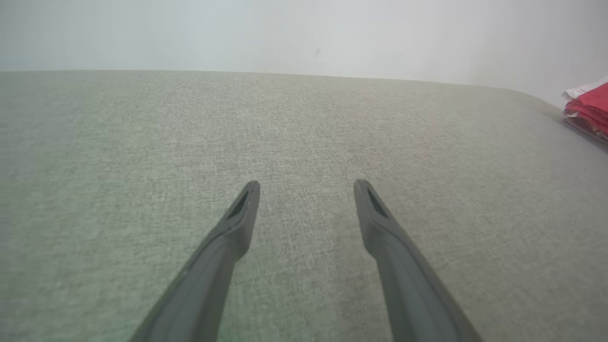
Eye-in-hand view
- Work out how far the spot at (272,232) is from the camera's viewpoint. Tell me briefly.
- Estimated at 4.4 in.
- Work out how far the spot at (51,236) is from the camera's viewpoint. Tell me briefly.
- Estimated at 3.7 in.
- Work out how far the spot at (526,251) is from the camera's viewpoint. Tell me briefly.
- Estimated at 5.0 in.
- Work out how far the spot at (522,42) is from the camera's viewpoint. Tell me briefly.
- Estimated at 23.3 in.
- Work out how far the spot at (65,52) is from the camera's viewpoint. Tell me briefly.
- Estimated at 14.2 in.
